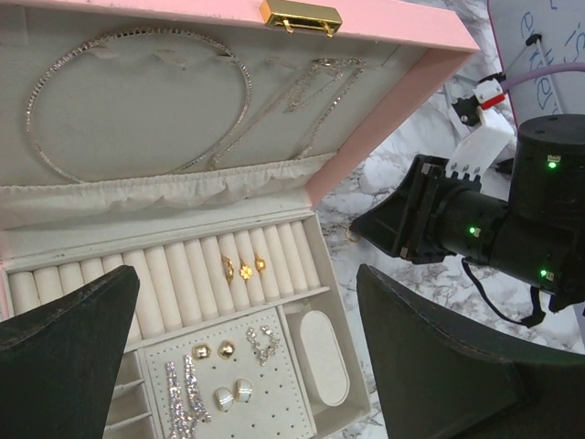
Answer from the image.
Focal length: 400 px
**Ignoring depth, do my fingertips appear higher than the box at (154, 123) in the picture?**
no

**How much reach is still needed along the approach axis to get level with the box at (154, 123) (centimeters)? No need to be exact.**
8cm

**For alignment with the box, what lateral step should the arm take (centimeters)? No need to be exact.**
4cm left

